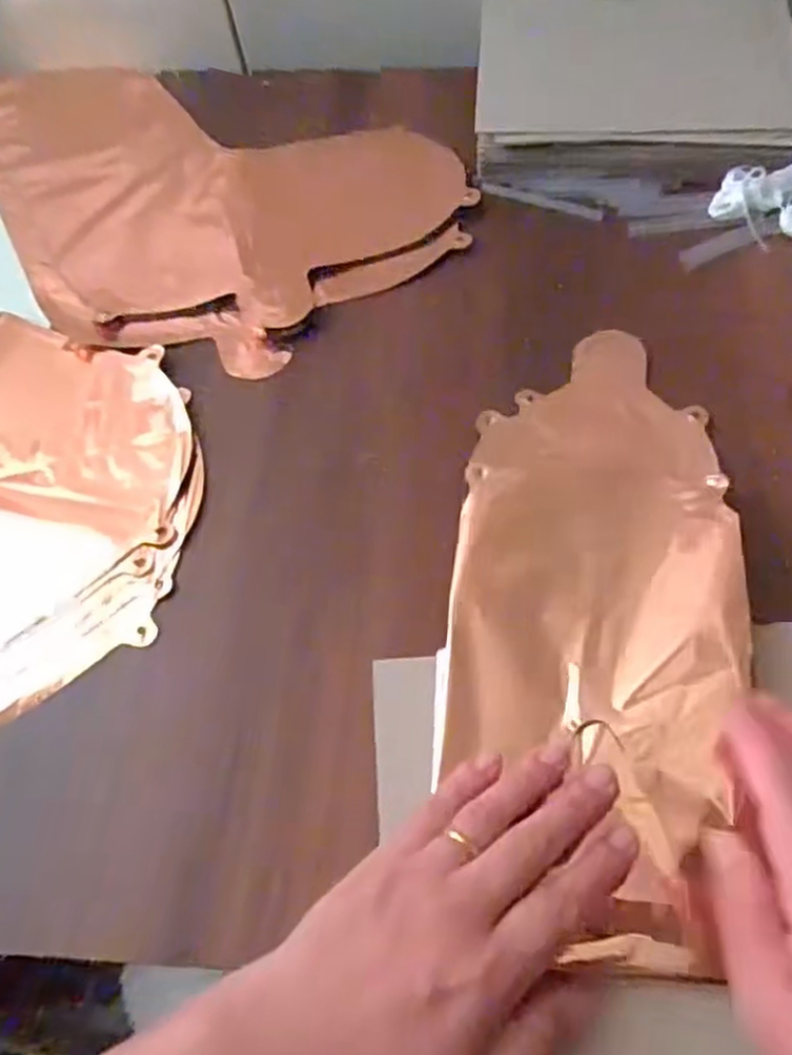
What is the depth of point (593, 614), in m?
0.342
